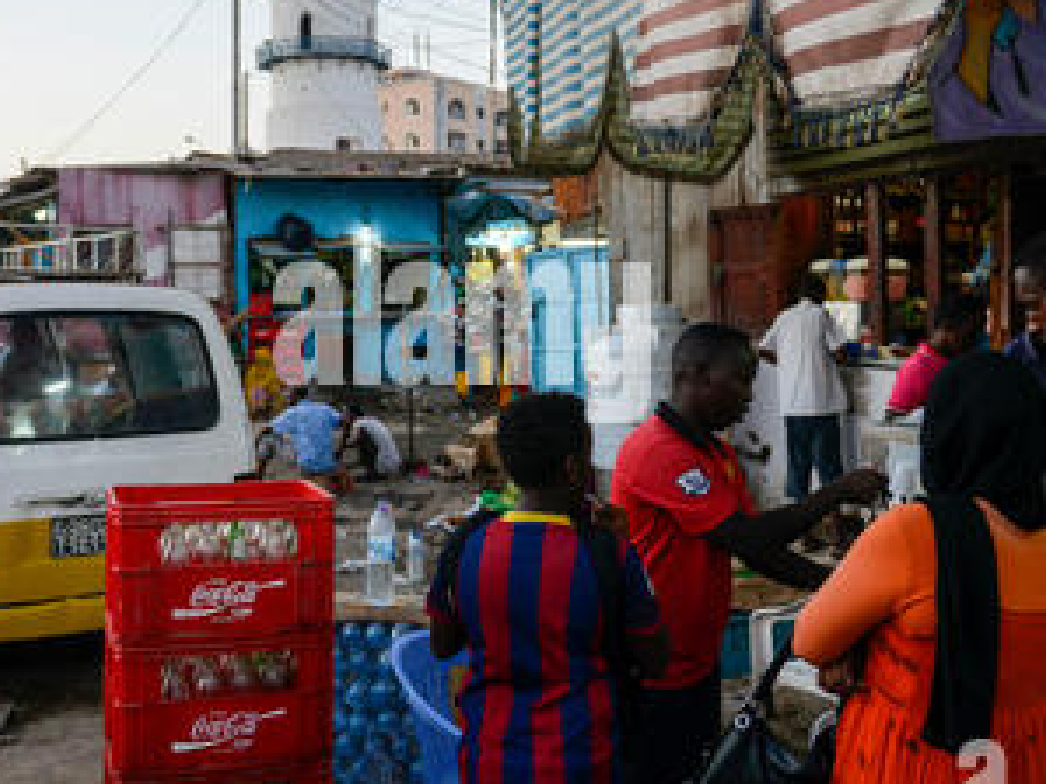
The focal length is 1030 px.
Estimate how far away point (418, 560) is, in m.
5.021
